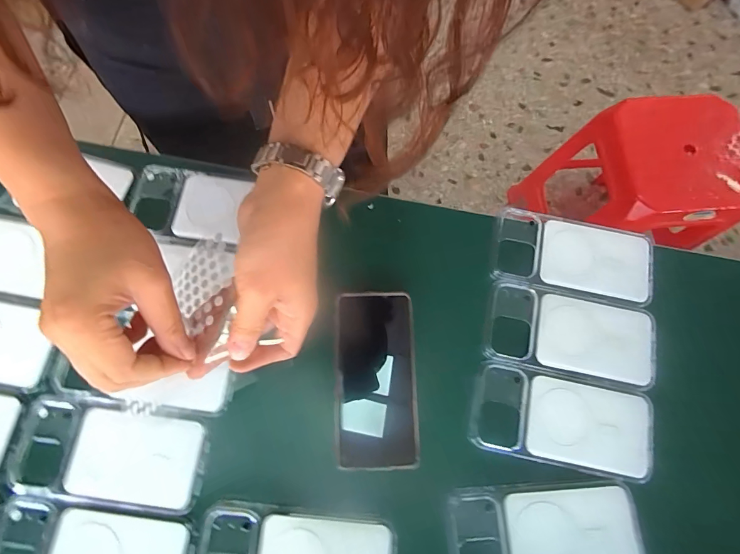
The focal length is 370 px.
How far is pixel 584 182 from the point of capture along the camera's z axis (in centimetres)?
127.2

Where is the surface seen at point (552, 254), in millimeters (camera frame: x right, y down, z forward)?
(187, -23, 381)

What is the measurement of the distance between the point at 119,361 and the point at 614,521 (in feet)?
1.361

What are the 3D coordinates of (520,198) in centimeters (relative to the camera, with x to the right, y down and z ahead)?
(47.1, -24.4, 115.9)

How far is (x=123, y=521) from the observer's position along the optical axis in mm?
316

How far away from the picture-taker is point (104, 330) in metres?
0.206

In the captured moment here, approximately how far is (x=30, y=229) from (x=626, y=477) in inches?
24.75

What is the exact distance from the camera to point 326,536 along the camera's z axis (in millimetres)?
317

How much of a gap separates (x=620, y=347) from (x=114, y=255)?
43.0 centimetres

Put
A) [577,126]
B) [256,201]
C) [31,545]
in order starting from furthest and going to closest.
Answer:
[577,126]
[31,545]
[256,201]

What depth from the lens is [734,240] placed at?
1296 millimetres

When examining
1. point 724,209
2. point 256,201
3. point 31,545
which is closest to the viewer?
point 256,201

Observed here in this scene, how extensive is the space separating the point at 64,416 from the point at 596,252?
1.758 feet

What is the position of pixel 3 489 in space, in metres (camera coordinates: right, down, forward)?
(-0.318, 0.184, 0.322)

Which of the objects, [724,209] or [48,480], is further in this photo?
[724,209]

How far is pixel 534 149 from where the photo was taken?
4.289 ft

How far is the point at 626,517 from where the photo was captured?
331mm

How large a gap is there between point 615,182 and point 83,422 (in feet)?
3.152

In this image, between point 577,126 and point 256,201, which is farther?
point 577,126

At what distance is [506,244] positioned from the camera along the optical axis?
0.393 meters

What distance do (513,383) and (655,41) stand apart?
1761mm

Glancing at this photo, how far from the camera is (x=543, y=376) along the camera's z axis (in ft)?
1.153

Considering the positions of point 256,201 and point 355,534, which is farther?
point 355,534
